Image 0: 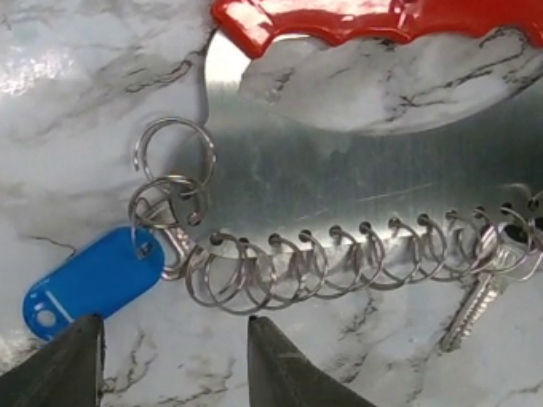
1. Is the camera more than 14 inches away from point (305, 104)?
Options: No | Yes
No
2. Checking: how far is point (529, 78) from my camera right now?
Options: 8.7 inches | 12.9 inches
8.7 inches
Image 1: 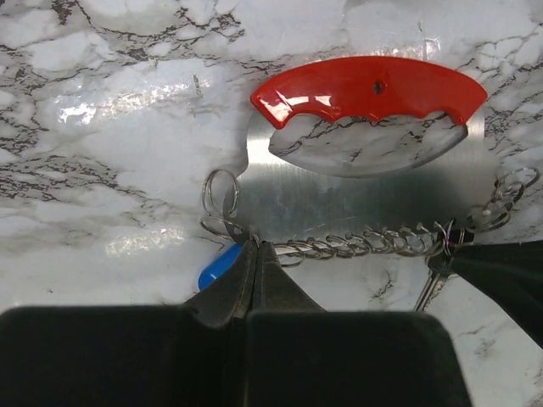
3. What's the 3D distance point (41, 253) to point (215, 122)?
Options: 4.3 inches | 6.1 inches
4.3 inches
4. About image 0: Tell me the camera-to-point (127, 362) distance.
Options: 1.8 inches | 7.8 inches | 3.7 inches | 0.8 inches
7.8 inches
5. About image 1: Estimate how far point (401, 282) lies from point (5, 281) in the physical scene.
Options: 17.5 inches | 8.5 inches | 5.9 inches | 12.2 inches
8.5 inches
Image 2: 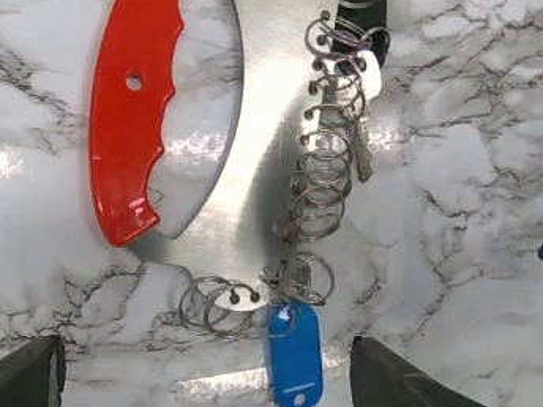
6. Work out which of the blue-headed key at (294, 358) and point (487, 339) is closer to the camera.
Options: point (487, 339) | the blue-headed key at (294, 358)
the blue-headed key at (294, 358)
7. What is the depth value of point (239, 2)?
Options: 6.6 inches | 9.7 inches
9.7 inches
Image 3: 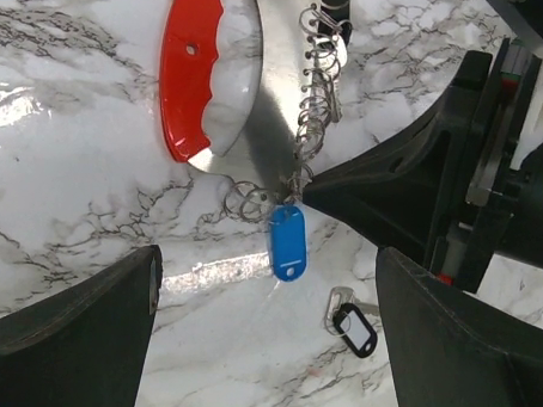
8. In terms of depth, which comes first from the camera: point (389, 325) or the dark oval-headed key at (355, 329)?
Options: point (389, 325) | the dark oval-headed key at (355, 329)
point (389, 325)
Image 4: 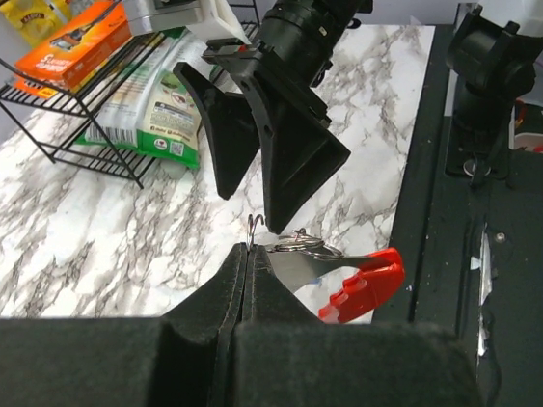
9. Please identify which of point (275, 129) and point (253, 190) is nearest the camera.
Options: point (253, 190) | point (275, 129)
point (275, 129)
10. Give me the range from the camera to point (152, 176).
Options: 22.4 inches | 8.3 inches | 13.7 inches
22.4 inches
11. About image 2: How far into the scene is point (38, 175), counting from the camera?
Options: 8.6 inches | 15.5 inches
8.6 inches
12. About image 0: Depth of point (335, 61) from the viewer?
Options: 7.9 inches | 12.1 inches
7.9 inches
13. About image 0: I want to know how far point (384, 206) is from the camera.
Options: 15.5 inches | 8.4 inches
8.4 inches
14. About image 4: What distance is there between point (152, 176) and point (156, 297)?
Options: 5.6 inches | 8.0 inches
8.0 inches
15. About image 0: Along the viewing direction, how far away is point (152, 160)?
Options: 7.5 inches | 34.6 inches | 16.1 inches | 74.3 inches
7.5 inches
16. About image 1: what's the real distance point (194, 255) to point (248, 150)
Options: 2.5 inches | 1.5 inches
2.5 inches
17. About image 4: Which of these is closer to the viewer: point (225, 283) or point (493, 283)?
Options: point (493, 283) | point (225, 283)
point (225, 283)
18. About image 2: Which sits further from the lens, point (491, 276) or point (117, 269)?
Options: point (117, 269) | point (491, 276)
point (491, 276)
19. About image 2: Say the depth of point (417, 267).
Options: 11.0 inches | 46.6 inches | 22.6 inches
11.0 inches
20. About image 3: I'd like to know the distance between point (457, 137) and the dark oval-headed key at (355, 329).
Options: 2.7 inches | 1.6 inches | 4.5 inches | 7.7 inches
7.7 inches
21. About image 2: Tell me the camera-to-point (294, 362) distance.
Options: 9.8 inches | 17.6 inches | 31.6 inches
9.8 inches
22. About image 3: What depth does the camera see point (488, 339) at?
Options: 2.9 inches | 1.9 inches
2.9 inches
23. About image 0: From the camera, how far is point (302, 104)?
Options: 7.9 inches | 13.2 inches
7.9 inches
